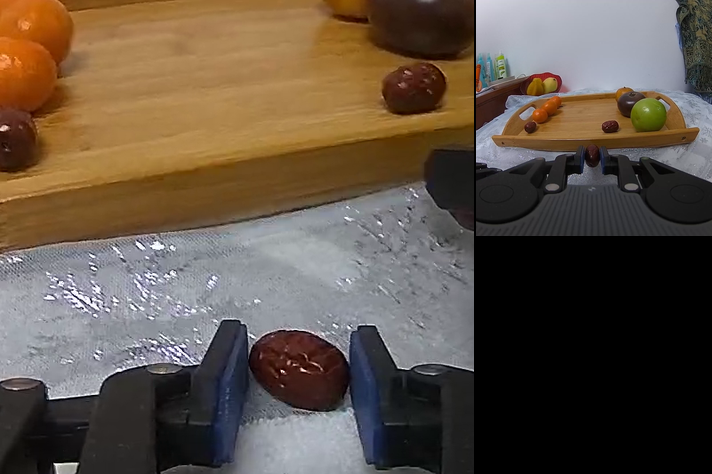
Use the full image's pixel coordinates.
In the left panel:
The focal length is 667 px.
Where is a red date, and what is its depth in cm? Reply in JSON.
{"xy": [298, 369], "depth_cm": 14.1}
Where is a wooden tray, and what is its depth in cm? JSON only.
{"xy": [216, 188], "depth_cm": 20.4}
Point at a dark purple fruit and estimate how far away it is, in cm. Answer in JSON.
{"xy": [426, 5], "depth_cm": 32.2}
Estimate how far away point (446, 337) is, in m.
0.18
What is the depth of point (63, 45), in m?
0.29
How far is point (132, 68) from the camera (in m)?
0.31
